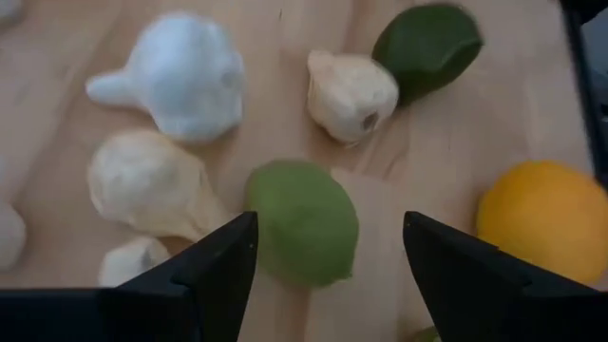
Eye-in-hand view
Relative to the gripper's current aim, how far over and up or down is the beige garlic bulb located at <152, 185>?
A) 3.0 in left, then 0.2 in up
B) 3.0 in right, then 0.2 in up

A

The white garlic bulb located at <185, 71>, left or right of the fingertips, and how much?
A) 2.3 in left
B) 2.3 in right

A

How much more must the gripper move forward for its fingers to be level with the white garlic bulb located at <185, 71>?
A) 1.3 in
B) 0.7 in
C) 0.4 in

A

Next target the darker green fruit located at <427, 46>: what gripper-frame move gets the fingertips there?
A) 2.2 in left, then 2.5 in down, then 3.2 in forward
B) 2.2 in right, then 2.5 in up, then 3.2 in forward
C) 2.2 in left, then 2.5 in up, then 3.2 in forward
D) 2.2 in right, then 2.5 in down, then 3.2 in forward

B

Distance, please: fingertips to the orange citrus located at <546, 218>.
A) 4.2 in
B) 2.2 in
C) 1.2 in

A

From the camera's perspective on the wrist, up or down to point at the white garlic bulb located at <185, 71>?
A) up
B) down

A

What lateral offset separates the green oval fruit located at <302, 221> from the gripper's fingertips?

0.5 in left

